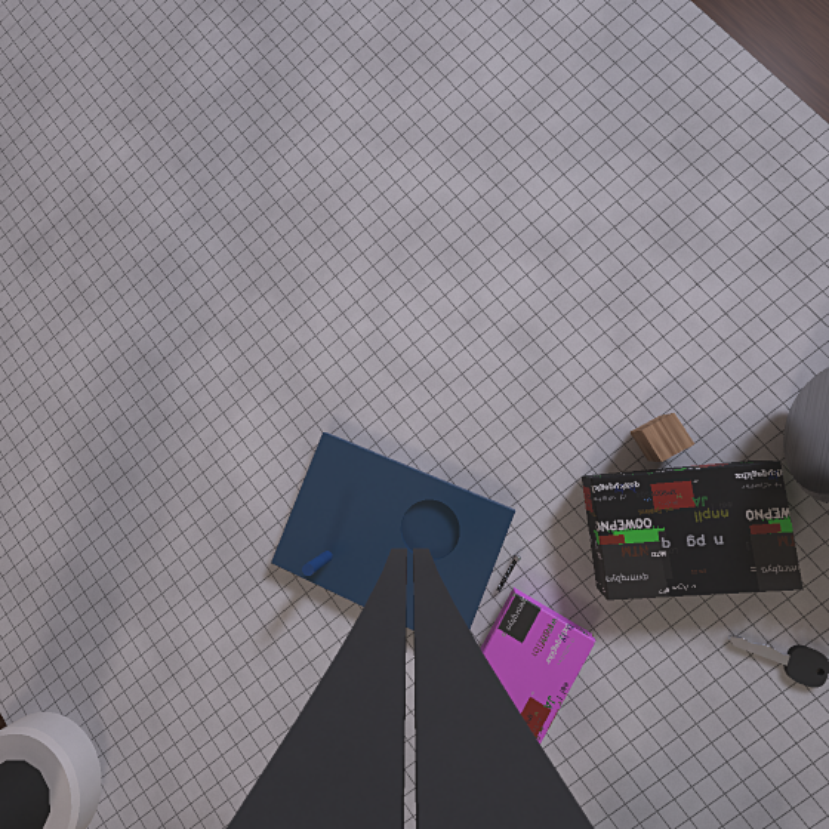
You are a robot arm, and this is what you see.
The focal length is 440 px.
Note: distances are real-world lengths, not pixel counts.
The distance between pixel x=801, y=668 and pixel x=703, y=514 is 4.1 in.
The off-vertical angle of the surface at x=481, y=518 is 90°.
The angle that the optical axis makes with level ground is 81°.
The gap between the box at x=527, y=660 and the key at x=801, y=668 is 3.0 in.
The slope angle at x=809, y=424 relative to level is 90°.
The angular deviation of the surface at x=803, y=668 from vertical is 90°.
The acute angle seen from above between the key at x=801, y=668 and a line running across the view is 19°.
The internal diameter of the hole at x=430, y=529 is 1.5 in.
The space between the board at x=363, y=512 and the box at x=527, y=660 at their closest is 0.4 in.
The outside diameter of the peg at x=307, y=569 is 0.3 in.
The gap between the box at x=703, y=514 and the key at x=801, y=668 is 1.2 in.
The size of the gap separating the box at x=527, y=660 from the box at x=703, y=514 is 1.0 in.
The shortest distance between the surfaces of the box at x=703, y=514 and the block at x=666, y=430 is 0.2 in.
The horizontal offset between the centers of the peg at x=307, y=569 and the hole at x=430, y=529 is 2.7 in.
